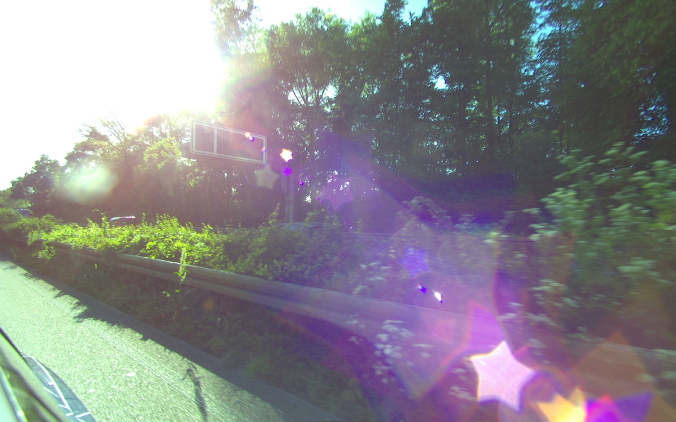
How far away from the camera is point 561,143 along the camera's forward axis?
1634 centimetres

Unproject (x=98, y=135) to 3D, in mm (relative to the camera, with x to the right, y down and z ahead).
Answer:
(-38849, -11956, 58122)

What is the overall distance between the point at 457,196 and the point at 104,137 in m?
62.0

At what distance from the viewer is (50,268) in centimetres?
949

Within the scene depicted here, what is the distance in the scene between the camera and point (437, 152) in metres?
22.2

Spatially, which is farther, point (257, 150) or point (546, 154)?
point (257, 150)

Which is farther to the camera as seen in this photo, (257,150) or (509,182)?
(257,150)

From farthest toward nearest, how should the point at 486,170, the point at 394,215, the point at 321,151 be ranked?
the point at 321,151, the point at 394,215, the point at 486,170

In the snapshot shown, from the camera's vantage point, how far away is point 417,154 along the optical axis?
25.5m

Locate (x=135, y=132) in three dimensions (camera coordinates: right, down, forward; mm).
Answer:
(-36467, -13834, 64865)

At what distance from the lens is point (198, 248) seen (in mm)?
6375

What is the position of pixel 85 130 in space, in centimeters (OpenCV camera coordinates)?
(-4055, -1264, 5767)

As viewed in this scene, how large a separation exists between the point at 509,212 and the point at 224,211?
27.7 metres

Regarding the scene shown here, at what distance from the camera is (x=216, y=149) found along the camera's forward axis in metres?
21.7

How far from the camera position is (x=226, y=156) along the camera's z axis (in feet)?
73.8

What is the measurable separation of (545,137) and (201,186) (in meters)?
34.9

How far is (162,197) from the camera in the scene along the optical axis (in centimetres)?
4186

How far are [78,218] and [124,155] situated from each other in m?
16.1

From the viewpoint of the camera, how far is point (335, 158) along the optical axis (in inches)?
900

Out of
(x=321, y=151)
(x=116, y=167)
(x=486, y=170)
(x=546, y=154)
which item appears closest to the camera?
(x=546, y=154)

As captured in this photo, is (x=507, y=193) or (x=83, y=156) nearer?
(x=507, y=193)

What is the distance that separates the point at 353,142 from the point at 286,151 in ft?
22.7

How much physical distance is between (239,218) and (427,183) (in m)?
18.9
